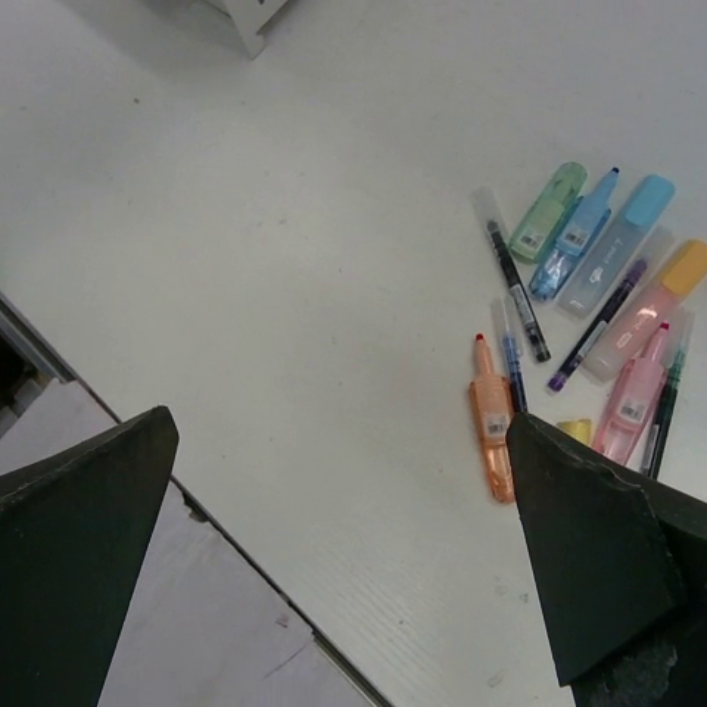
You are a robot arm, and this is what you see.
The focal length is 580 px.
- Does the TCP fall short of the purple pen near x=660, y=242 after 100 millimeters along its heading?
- Yes
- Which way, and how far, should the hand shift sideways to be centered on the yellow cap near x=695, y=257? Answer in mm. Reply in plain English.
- Taken left-right from the claw, the yellow cap near x=695, y=257 is located 231 millimeters to the right.
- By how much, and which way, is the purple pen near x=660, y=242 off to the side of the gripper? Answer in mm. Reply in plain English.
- The TCP must translate sideways to align with the purple pen near x=660, y=242, by 217 millimeters to the right.
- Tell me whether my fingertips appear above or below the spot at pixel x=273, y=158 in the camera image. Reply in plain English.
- In the camera image, the fingertips are below the spot at pixel x=273, y=158.
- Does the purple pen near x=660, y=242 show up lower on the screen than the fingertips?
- No.
